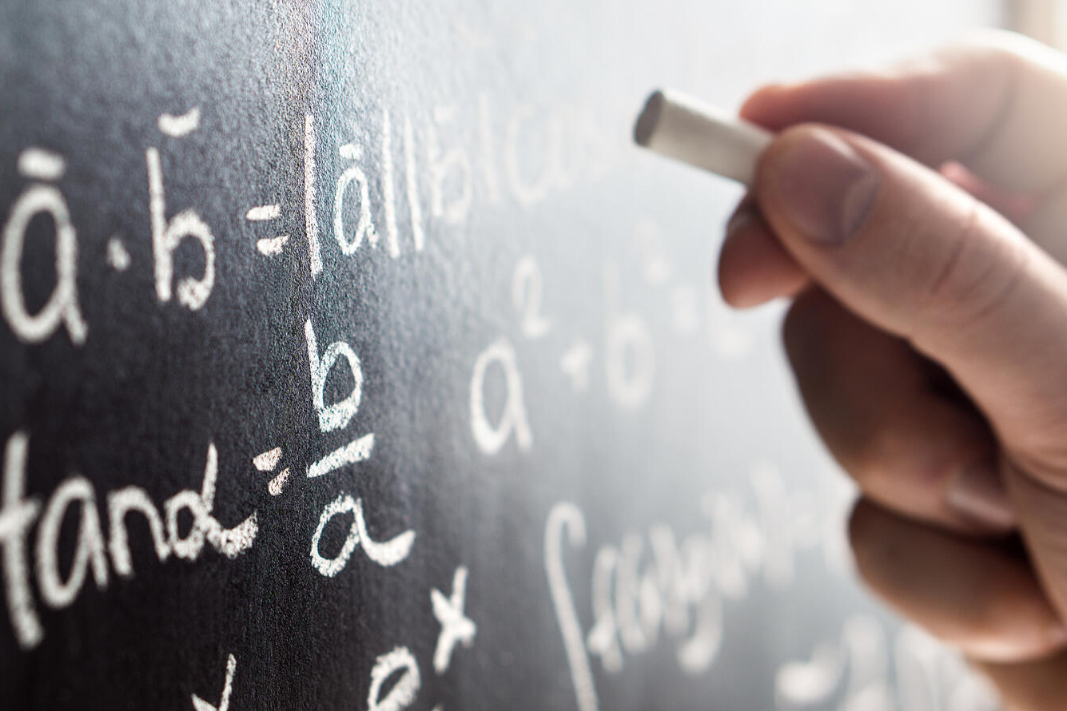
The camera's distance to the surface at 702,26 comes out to 351 millimetres.
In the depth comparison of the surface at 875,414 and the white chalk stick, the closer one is the white chalk stick.
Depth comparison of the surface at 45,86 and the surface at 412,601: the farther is the surface at 412,601.
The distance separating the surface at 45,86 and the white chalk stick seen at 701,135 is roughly 118 millimetres.
